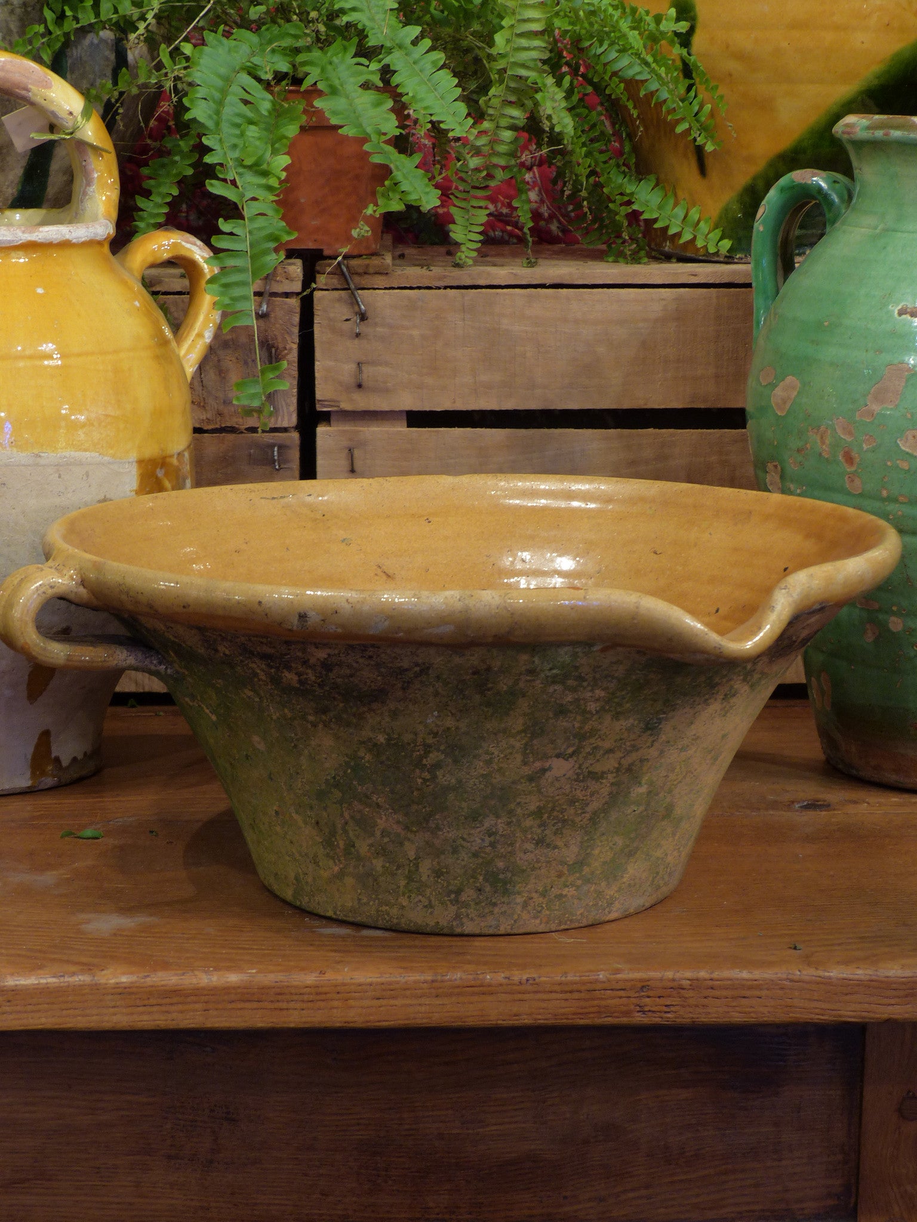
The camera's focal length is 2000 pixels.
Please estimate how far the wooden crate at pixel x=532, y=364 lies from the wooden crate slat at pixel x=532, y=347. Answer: 0.01 m
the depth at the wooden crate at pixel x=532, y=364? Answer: 1.33 m
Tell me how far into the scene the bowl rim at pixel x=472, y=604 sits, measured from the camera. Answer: 0.92 m
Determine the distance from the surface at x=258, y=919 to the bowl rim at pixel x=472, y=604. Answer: 0.25 m
